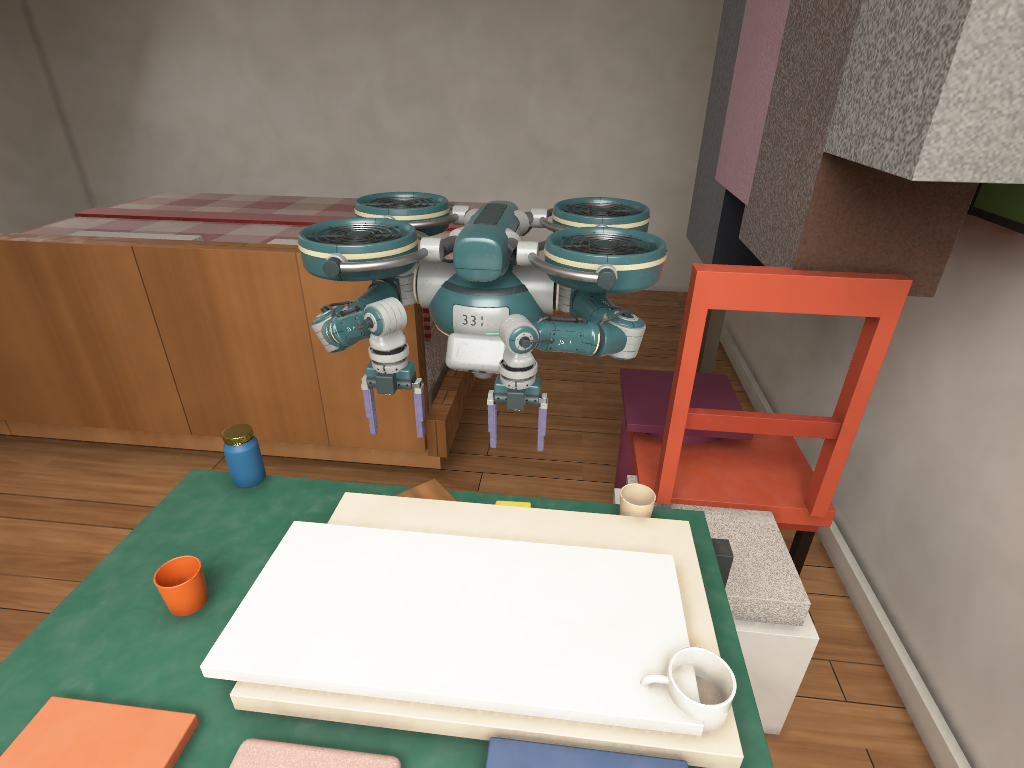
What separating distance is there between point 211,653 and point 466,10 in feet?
13.915

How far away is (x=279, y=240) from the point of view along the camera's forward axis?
8.230ft

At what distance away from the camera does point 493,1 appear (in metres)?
3.815

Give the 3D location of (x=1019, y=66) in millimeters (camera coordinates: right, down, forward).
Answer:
(691, -432, 766)

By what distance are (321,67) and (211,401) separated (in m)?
3.040

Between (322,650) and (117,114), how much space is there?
5264 millimetres

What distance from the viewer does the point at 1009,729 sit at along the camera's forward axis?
1.285 meters

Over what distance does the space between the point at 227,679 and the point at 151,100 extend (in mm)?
5041

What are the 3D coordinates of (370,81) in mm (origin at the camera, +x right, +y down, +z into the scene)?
(-1041, -2226, 4137)

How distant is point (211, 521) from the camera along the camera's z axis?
3.759 ft

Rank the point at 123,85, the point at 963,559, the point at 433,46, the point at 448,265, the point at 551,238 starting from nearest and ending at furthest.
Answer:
the point at 551,238
the point at 448,265
the point at 963,559
the point at 433,46
the point at 123,85

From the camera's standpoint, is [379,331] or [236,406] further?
[236,406]

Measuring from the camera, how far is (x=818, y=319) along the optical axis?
240.2 centimetres

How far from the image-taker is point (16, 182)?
4.175 meters

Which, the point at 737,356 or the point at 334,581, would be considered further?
the point at 737,356

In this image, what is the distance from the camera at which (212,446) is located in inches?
95.30

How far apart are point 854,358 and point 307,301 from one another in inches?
67.04

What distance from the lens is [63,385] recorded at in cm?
231.3

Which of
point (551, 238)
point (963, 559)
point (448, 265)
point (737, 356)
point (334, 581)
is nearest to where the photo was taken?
point (334, 581)

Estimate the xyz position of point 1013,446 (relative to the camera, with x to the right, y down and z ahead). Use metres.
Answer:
(1.182, 0.147, 1.325)

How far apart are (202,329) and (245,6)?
3.200m

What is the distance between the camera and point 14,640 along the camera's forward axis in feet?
5.756

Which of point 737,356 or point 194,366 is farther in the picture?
point 737,356
